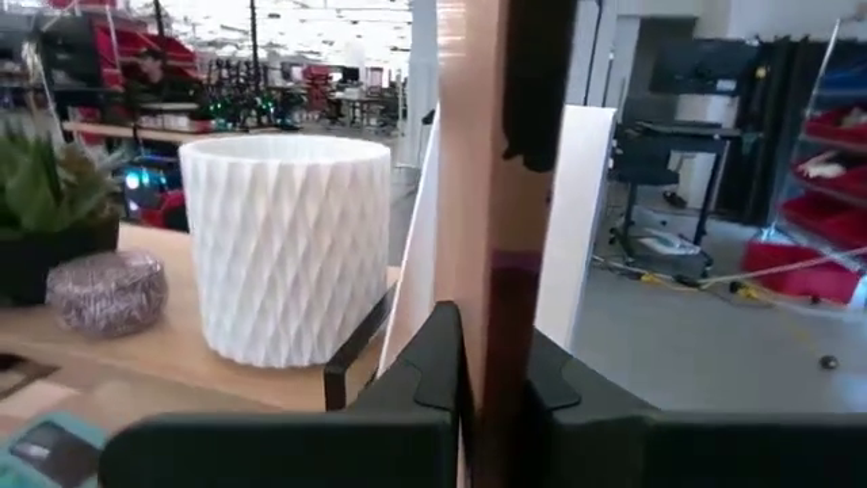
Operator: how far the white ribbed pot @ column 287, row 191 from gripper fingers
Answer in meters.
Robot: 0.128 m
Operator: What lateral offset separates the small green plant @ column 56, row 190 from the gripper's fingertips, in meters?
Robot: left 0.258 m
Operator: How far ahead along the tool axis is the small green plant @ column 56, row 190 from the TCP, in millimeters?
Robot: 183 mm
